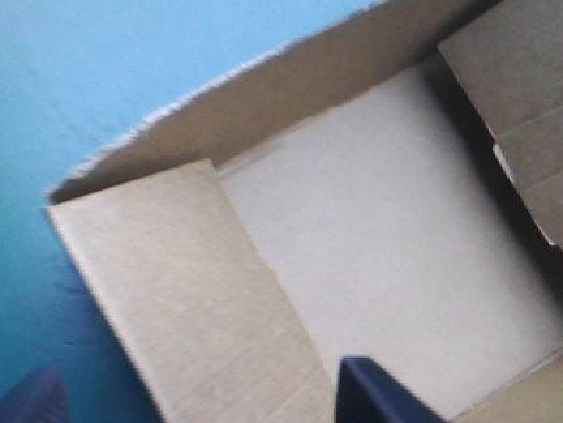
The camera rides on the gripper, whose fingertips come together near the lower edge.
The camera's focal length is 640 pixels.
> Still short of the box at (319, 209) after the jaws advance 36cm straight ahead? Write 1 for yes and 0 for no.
0
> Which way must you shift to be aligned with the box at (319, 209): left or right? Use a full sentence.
To reach the box at (319, 209), the hand has to go right.
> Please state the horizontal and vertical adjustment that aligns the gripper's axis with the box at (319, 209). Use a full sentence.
The alignment correction needed for the box at (319, 209) in the end effector's frame is 6.8cm right and 3.6cm down.
